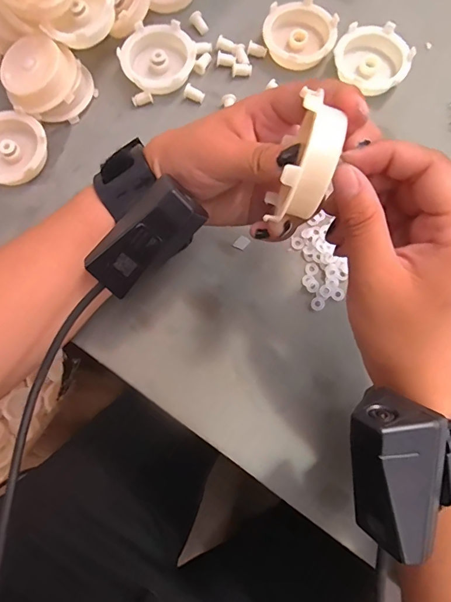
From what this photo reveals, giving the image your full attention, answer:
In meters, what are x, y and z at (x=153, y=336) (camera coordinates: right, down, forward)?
(-0.050, 0.025, 0.278)

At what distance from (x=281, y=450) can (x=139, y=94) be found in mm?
288

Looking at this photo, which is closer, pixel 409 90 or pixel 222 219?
pixel 222 219

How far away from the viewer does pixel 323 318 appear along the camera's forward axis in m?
0.279

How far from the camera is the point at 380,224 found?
0.179m

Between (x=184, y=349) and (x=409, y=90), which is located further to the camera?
(x=409, y=90)

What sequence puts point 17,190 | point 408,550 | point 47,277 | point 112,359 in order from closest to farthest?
point 408,550
point 47,277
point 112,359
point 17,190

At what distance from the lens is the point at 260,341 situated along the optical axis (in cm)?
27.5

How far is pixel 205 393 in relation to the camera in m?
0.270

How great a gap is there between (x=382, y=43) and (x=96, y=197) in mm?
258

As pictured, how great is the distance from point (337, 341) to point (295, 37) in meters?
0.250

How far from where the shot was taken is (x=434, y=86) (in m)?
0.323

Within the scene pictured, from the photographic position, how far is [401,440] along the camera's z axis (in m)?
0.157

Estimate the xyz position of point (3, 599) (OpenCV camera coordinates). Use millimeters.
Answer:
(-169, 227, 304)

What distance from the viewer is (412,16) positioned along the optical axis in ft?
1.128

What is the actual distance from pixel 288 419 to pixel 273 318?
68 mm

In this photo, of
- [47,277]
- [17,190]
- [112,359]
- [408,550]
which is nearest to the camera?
[408,550]

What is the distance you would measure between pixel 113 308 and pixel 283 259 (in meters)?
0.127

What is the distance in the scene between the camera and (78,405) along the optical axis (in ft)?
1.843

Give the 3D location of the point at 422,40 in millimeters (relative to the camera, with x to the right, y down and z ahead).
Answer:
(165, -219, 335)

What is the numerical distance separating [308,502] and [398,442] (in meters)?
0.121

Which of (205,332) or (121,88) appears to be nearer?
(205,332)

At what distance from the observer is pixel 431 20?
1.121 feet
